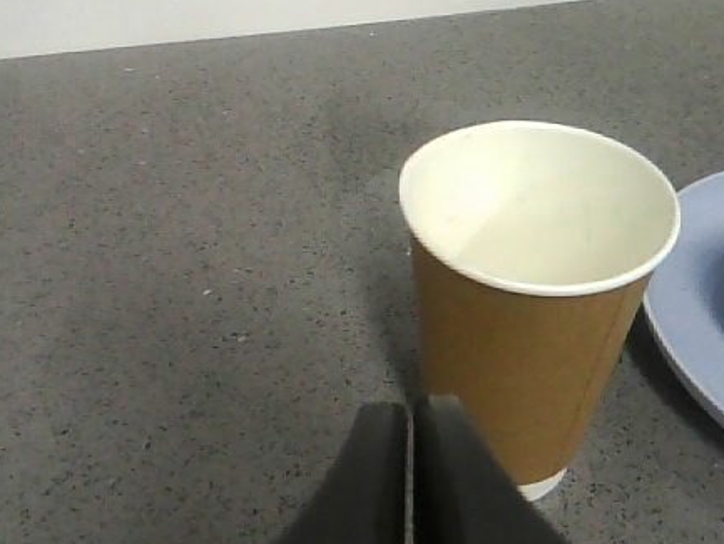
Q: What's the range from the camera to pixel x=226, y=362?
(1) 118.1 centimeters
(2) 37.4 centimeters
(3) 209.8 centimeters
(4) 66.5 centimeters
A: 2
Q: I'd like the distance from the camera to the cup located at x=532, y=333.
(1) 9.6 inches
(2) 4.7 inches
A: 1
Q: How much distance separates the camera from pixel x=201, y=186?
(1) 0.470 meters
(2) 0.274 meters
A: 1
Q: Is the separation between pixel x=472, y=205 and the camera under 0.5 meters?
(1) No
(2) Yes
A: 2
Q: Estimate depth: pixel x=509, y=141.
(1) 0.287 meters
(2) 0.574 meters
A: 1
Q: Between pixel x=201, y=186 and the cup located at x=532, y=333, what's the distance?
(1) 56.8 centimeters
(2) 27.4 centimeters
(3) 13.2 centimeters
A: 2
